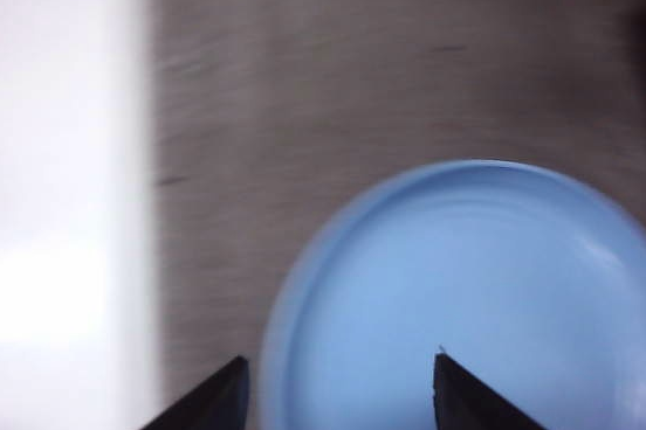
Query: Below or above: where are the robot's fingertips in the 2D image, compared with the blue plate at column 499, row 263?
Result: below
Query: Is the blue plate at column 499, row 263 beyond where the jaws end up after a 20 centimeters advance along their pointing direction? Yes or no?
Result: no
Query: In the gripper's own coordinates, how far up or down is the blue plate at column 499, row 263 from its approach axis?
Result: down 2.8 centimeters
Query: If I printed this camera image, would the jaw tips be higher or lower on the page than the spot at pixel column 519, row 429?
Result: higher
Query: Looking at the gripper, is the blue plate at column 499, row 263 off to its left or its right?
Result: right
